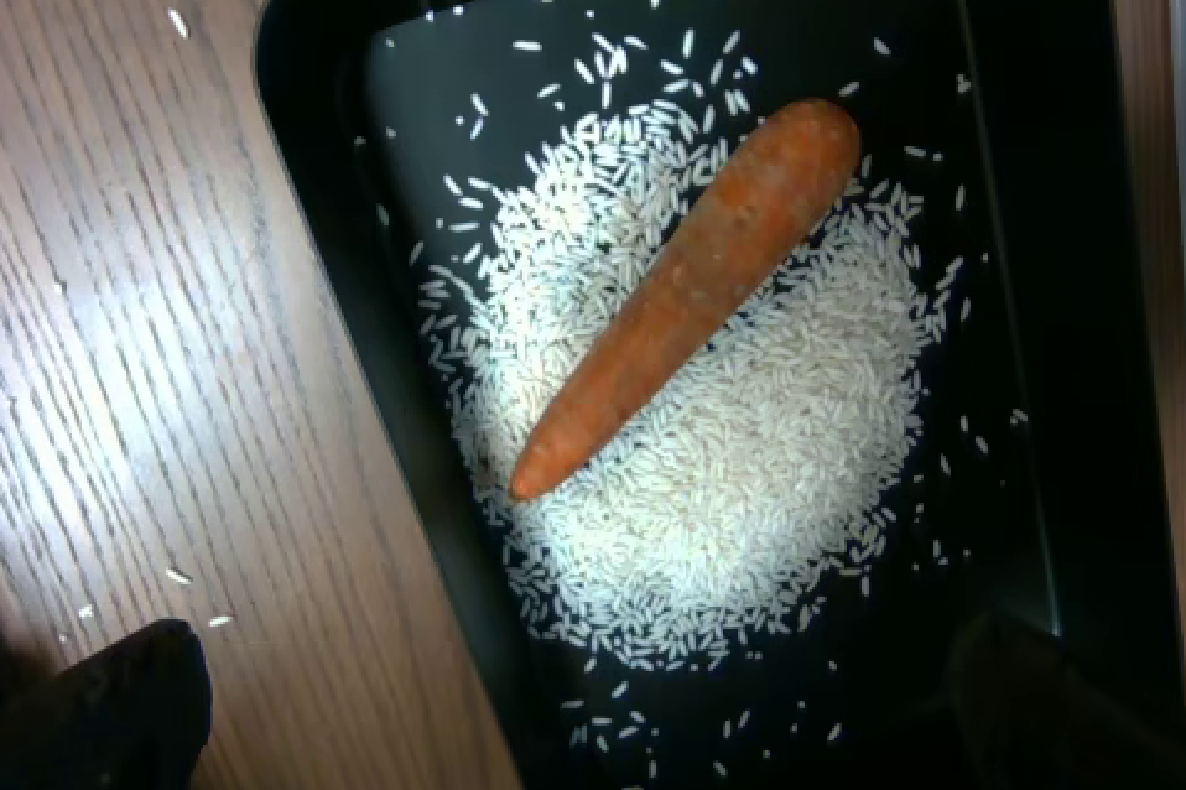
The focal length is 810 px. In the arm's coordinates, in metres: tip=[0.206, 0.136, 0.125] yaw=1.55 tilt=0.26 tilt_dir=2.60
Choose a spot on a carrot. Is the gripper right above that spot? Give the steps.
Carrot: at (781, 179)
Where the gripper would land: (508, 386)
Offset right in the image: about 0.065 m
Offset up in the image: about 0.056 m
Image right, in the arm's axes = (cos(yaw), sin(yaw)) = (cos(1.55), sin(1.55)) = (0.021, 1.000)
Image up, in the arm's axes = (-sin(yaw), cos(yaw)) = (-1.000, 0.021)
Move = offset right * image right + offset up * image up = 0.065 * (0.021, 1.000) + 0.056 * (-1.000, 0.021) = (-0.055, 0.066) m
Target = tip + move = (0.206, 0.136) + (-0.055, 0.066) = (0.151, 0.202) m
Distance to move = sqrt((-0.055)^2 + 0.066^2) = 0.086 m
Lined up (within 0.02 m)? 0.086 >= 0.02, so no
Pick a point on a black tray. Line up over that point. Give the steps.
Black tray: at (984, 1)
Where the gripper would land: (508, 386)
Offset right in the image: about 0.126 m
Offset up in the image: about 0.104 m
Image right, in the arm's axes = (cos(yaw), sin(yaw)) = (cos(1.55), sin(1.55)) = (0.021, 1.000)
Image up, in the arm's axes = (-sin(yaw), cos(yaw)) = (-1.000, 0.021)
Move = offset right * image right + offset up * image up = 0.126 * (0.021, 1.000) + 0.104 * (-1.000, 0.021) = (-0.101, 0.128) m
Target = tip + move = (0.206, 0.136) + (-0.101, 0.128) = (0.105, 0.264) m
Distance to move = sqrt((-0.101)^2 + 0.128^2) = 0.163 m
Lined up before moving (within 0.02 m)? 0.163 >= 0.02, so no
